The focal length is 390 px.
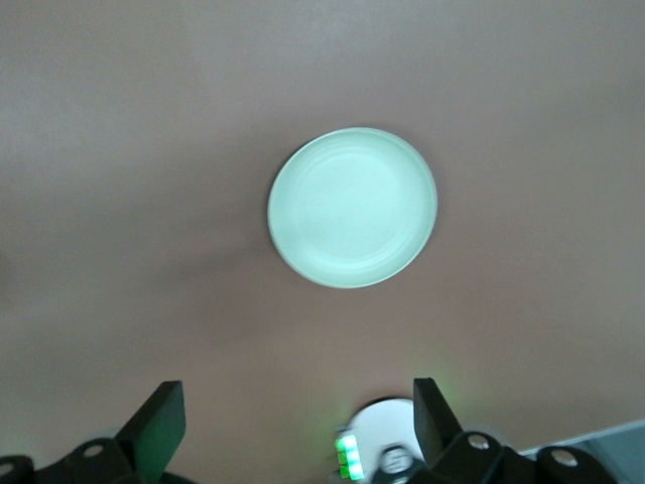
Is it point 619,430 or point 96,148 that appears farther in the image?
point 619,430

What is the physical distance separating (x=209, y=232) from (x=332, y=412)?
1.298ft

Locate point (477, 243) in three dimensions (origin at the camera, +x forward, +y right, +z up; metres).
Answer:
(0.580, 0.227, 0.000)

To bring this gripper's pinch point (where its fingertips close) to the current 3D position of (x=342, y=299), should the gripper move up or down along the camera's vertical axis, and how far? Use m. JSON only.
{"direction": "down", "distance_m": 0.028}

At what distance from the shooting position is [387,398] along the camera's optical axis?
2.279ft

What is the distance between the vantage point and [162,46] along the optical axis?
452 mm

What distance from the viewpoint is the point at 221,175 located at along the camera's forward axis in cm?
51.7

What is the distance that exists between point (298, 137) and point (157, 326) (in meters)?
0.36

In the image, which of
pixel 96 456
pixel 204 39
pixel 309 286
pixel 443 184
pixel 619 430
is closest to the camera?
pixel 96 456

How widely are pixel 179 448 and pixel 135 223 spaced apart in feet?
1.44

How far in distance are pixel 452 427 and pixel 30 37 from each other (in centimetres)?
57.2

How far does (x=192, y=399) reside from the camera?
26.13 inches

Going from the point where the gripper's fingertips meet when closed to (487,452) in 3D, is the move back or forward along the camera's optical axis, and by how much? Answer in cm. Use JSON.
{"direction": "back", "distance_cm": 6.5}

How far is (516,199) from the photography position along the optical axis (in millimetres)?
556

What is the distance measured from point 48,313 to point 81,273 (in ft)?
0.30

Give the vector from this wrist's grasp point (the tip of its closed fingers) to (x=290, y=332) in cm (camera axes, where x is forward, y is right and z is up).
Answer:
(45.9, -4.4, -8.2)

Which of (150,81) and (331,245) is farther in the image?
(331,245)

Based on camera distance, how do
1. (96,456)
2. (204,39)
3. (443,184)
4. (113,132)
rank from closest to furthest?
1. (96,456)
2. (204,39)
3. (113,132)
4. (443,184)

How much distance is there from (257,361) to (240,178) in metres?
0.30

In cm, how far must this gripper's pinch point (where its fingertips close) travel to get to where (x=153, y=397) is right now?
5.8

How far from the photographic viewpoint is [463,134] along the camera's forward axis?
51.4cm

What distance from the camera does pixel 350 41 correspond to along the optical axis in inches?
18.18

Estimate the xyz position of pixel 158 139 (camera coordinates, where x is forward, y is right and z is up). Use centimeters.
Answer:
(49.3, -21.1, 13.2)

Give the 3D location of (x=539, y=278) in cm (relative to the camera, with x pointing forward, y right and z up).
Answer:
(61.3, 33.9, -5.6)

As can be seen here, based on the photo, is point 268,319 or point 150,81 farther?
point 268,319

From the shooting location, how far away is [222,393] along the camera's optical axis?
66.3 centimetres

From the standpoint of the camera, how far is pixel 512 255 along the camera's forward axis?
23.34 inches
